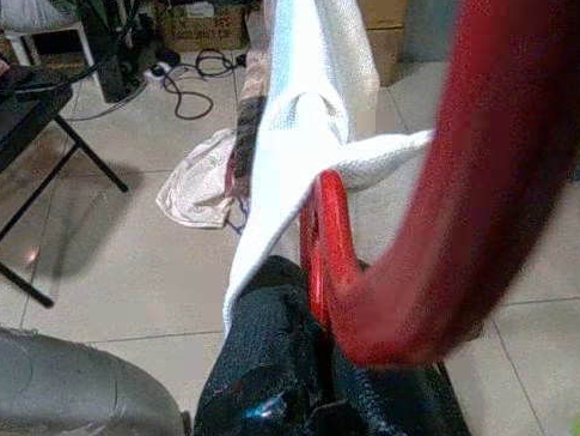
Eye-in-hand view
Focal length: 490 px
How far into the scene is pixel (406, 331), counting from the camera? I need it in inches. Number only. 2.4
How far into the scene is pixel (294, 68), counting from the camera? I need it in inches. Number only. 5.5
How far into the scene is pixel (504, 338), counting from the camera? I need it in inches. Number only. 41.2
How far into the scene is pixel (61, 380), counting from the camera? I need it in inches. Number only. 15.6
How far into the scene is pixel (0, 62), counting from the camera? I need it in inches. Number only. 39.8
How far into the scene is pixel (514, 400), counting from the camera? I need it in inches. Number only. 37.7
